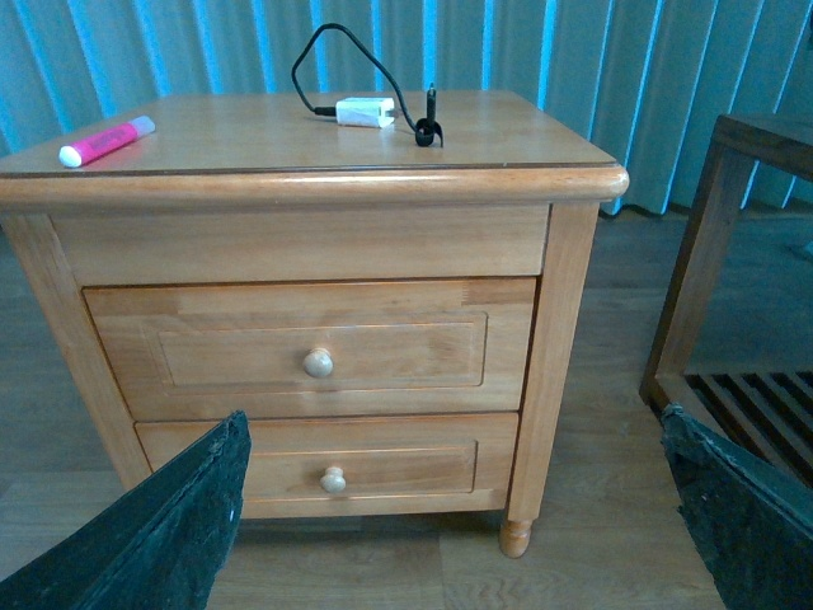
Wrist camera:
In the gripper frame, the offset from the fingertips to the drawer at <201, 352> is 0.190 metres left, 0.183 metres down and 0.289 metres forward.
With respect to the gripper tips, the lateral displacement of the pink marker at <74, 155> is 0.251 metres left.
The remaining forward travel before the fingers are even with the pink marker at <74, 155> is 0.295 metres.
